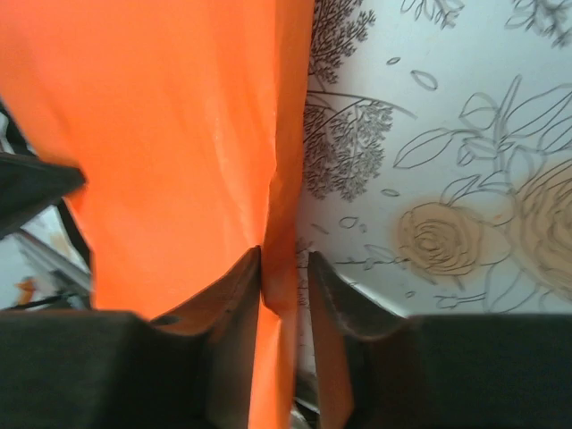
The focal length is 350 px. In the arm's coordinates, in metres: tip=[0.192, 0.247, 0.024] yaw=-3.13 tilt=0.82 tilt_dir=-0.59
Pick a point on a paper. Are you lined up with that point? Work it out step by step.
Paper: at (161, 134)
Where the gripper would land if lowered straight down: (283, 258)
Offset right in the picture: about -0.080 m
Offset up in the picture: about 0.041 m
Picture right, in the arm's axes = (cos(yaw), sin(yaw)) = (cos(-3.13), sin(-3.13)) = (-1.000, -0.012)
Picture up, in the arm's axes = (-sin(yaw), cos(yaw)) = (0.012, -1.000)
Move = offset right * picture right + offset up * picture up = -0.080 * (-1.000, -0.012) + 0.041 * (0.012, -1.000) = (0.080, -0.040) m
Goal = tip + move = (0.192, 0.247) + (0.080, -0.040) = (0.272, 0.207) m
Distance to move = sqrt(0.080^2 + (-0.040)^2) = 0.089 m
Lined up (within 0.02 m)? 0.089 >= 0.02, so no
